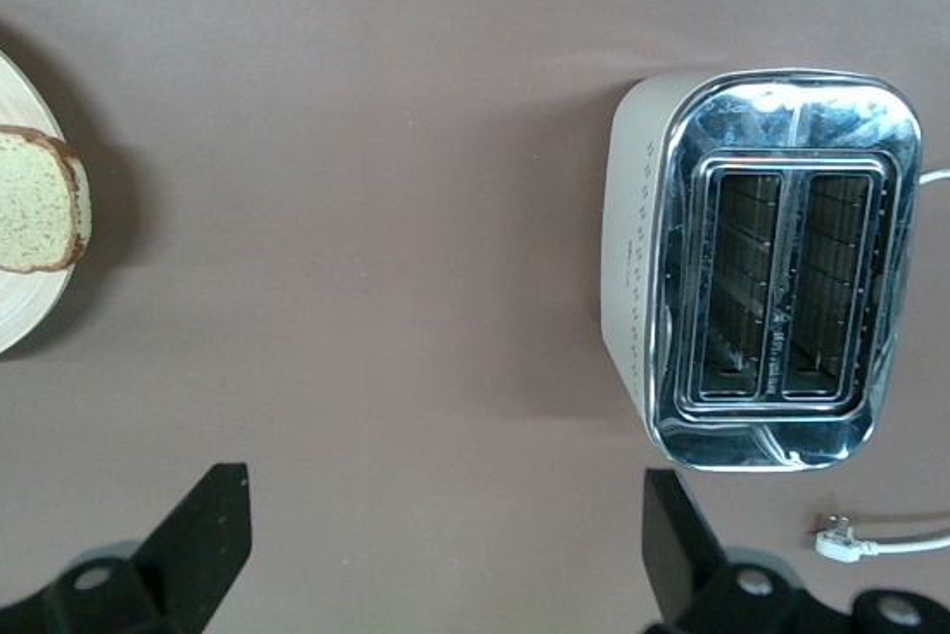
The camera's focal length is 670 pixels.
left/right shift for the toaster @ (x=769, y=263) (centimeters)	17.3 to the right
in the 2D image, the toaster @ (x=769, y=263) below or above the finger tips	above
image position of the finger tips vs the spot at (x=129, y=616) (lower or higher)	higher
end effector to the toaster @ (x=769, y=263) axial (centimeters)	22.9
